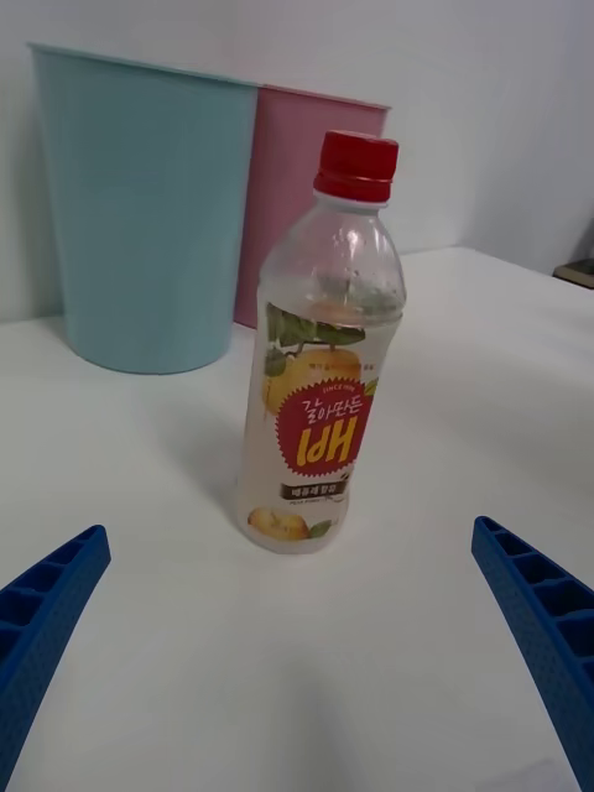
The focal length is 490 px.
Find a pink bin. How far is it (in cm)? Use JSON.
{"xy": [297, 186], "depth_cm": 43.8}
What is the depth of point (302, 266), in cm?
19.8
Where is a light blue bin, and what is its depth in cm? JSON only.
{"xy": [142, 212], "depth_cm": 34.3}
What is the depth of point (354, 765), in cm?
19.1
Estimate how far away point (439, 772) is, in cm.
19.3
